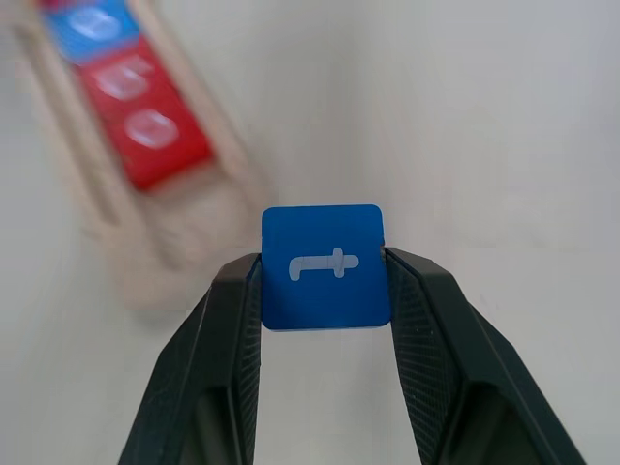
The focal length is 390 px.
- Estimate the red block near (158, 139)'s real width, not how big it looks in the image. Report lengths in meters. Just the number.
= 0.032
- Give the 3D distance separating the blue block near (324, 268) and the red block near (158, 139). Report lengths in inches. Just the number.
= 3.7
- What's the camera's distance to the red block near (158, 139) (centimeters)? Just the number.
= 15.2
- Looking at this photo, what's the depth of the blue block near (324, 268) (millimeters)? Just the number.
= 97
